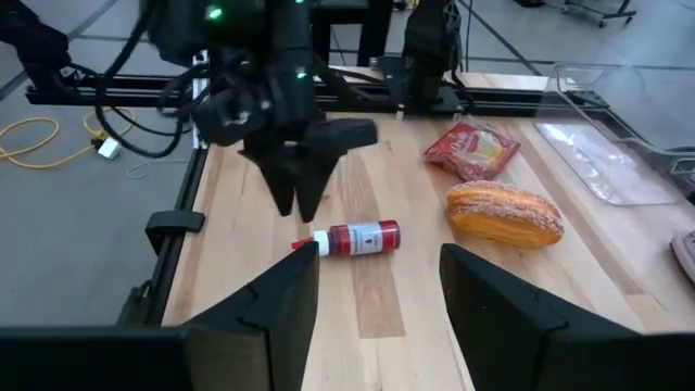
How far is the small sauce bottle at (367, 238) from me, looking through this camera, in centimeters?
roughly 38.7 cm
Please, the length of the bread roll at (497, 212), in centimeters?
roughly 13.4 cm
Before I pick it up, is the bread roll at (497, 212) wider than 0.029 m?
yes
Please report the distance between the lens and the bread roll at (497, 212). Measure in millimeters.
roughly 408 mm
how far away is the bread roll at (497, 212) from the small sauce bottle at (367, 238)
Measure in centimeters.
roughly 15.6 cm
